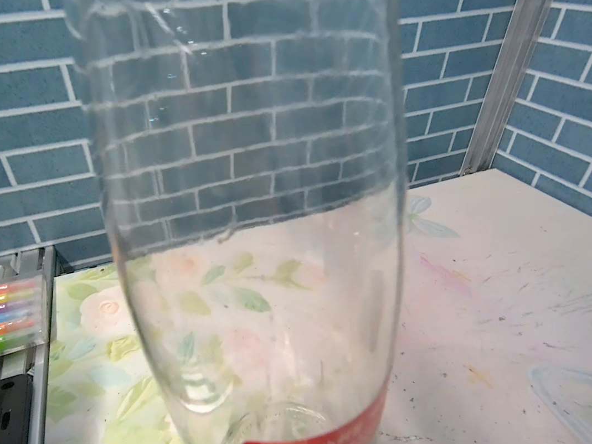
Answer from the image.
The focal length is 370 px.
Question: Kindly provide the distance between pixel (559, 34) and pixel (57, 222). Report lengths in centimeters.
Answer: 75.9 cm

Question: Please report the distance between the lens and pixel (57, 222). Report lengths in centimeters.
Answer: 44.9 cm

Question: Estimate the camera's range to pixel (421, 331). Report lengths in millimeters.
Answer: 408 mm

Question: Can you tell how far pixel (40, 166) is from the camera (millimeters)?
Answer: 411 mm

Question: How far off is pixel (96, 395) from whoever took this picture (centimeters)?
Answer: 30.1 cm

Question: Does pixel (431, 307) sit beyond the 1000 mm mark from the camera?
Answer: No

